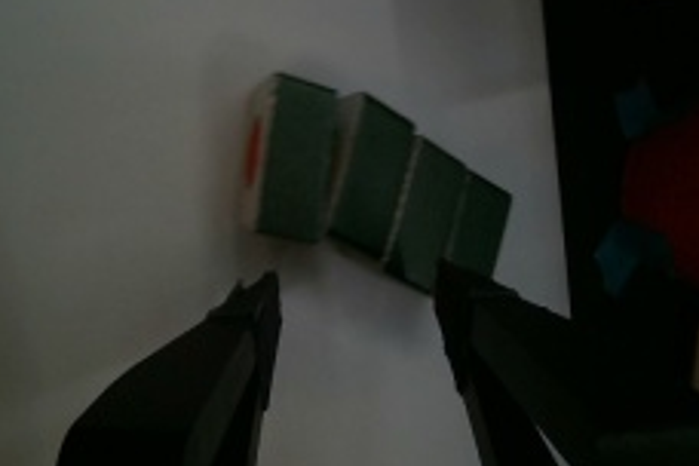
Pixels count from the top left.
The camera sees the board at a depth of 154 mm.
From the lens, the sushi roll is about 158 mm away.
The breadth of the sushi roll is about 22 mm.
